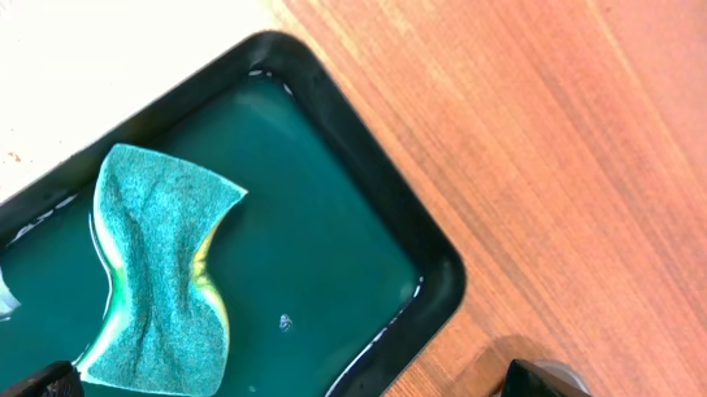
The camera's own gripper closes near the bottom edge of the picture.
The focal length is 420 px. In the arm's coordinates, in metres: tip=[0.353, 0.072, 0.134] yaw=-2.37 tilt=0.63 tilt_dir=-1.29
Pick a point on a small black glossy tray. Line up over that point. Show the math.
Small black glossy tray: at (270, 52)
Spot straight below the gripper: (214, 325)
Error right in the picture ≈ 0.028 m
Error up in the picture ≈ 0.145 m
Picture right, in the arm's axes = (cos(yaw), sin(yaw)) = (cos(-2.37), sin(-2.37)) = (-0.717, -0.697)
Picture up, in the arm's axes = (-sin(yaw), cos(yaw)) = (0.697, -0.717)
Move = error right × picture right + error up × picture up = 0.028 × (-0.717, -0.697) + 0.145 × (0.697, -0.717) = (0.081, -0.123) m
Target = tip + move = (0.353, 0.072) + (0.081, -0.123) = (0.434, -0.051) m
Length of the move = √(0.081² + (-0.123)²) = 0.147 m
Lined up to begin with (within 0.02 m)? 0.147 ≥ 0.02, so no
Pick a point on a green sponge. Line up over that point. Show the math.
Green sponge: at (164, 200)
Spot straight below the gripper: (214, 325)
Error right in the picture ≈ -0.025 m
Error up in the picture ≈ 0.058 m
Picture right, in the arm's axes = (cos(yaw), sin(yaw)) = (cos(-2.37), sin(-2.37)) = (-0.717, -0.697)
Picture up, in the arm's axes = (-sin(yaw), cos(yaw)) = (0.697, -0.717)
Move = error right × picture right + error up × picture up = -0.025 × (-0.717, -0.697) + 0.058 × (0.697, -0.717) = (0.058, -0.024) m
Target = tip + move = (0.353, 0.072) + (0.058, -0.024) = (0.411, 0.048) m
Length of the move = √(0.058² + (-0.024)²) = 0.063 m
Lined up to begin with (within 0.02 m)? 0.063 ≥ 0.02, so no
